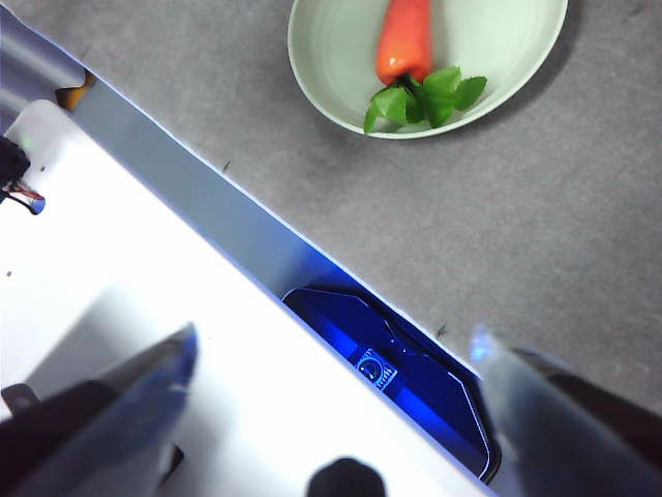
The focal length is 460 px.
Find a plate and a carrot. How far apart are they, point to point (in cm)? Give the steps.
Plate: pixel (500, 40), depth ~ 33.2 cm
Carrot: pixel (405, 41), depth ~ 31.3 cm
Difference in the image plane ~ 7.0 cm
Depth difference = 33.2 - 31.3 = 1.9 cm
Distance = sqrt(difference in the image plane**2 + depth difference**2) = sqrt(7.0**2 + 1.9**2) = 7.3 cm
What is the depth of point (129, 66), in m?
0.441
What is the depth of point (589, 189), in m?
0.296
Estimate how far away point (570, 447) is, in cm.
9.0
